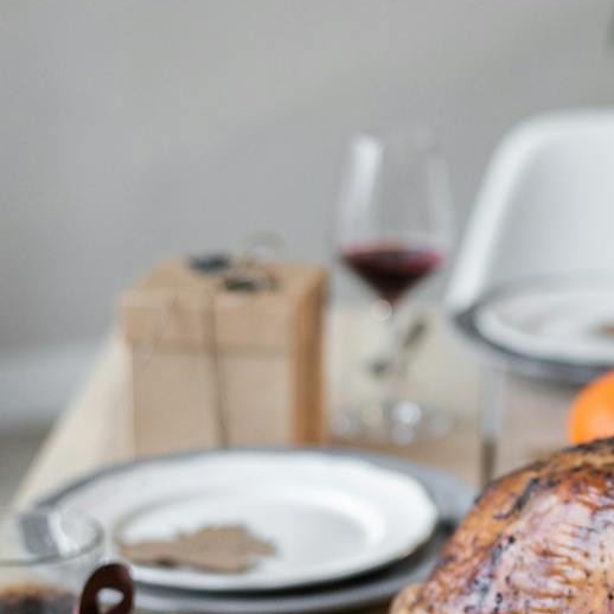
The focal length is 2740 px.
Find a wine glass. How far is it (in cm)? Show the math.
Pixel: (394, 262)
Edge pixels: (394, 130), (397, 443)
Apparent span = sqrt((397 - 394)**2 + (443 - 130)**2) = 313 px
True span ~ 23.2 cm
Distance from the camera = focal length * true span / apparent span = 2740 * 23.2 / 313 = 203.1 cm
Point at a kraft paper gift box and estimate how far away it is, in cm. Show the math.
Pixel: (224, 355)
Edge pixels: (130, 383), (323, 327)
Apparent span = sqrt((323 - 130)**2 + (383 - 327)**2) = 201 px
True span ~ 13.8 cm
Distance from the camera = focal length * true span / apparent span = 2740 * 13.8 / 201 = 188.1 cm
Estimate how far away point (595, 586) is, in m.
1.407
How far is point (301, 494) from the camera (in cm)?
184.3
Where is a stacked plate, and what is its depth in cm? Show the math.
Pixel: (285, 522)
Edge pixels: (46, 500), (452, 529)
Apparent span = sqrt((452 - 46)**2 + (529 - 500)**2) = 407 px
True span ~ 26.4 cm
Distance from the camera = focal length * true span / apparent span = 2740 * 26.4 / 407 = 177.7 cm
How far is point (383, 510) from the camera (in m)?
1.821
